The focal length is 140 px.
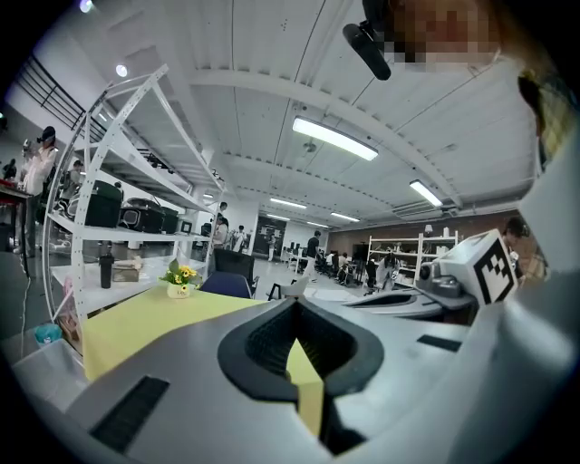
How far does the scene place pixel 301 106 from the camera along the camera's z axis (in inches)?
55.82

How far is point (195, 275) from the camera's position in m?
0.639

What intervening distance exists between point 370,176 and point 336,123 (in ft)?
5.059

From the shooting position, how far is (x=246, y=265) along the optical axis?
1458 mm

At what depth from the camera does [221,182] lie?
207.7cm

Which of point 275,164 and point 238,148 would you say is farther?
point 275,164

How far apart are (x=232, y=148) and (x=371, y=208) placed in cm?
442.9

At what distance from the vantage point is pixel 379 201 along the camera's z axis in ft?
11.836

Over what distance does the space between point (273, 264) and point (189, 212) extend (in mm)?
3906

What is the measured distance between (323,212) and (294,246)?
1.755 metres

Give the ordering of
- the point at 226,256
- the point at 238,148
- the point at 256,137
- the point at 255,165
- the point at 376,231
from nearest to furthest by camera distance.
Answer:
the point at 226,256, the point at 256,137, the point at 238,148, the point at 255,165, the point at 376,231

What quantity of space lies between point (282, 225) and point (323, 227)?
65.24 inches

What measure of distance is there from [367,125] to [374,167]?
1191 mm

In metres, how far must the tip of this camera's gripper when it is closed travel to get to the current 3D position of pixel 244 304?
0.780

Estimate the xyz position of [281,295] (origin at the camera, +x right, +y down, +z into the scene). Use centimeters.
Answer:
(-13.8, 83.5, 163.1)

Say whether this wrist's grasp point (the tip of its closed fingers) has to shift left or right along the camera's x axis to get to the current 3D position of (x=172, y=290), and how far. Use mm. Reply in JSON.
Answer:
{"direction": "left", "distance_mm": 622}

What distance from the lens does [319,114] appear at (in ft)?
4.909

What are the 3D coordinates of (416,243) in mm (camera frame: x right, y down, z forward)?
(3566, 377, 3123)

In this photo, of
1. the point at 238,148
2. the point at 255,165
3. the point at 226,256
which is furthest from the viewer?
the point at 255,165

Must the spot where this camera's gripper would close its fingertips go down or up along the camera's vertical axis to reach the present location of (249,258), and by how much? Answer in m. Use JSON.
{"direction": "down", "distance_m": 0.257}

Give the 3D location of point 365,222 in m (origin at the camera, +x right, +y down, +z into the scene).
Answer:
(2.794, -0.296, 4.836)

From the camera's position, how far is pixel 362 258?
14.816ft

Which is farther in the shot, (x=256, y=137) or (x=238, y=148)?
(x=238, y=148)

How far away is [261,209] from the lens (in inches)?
203.83

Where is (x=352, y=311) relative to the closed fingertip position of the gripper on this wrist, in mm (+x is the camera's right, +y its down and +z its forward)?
(29, -4, -38)

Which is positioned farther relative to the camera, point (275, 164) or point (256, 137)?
point (275, 164)

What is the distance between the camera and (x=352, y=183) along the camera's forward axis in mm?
3128
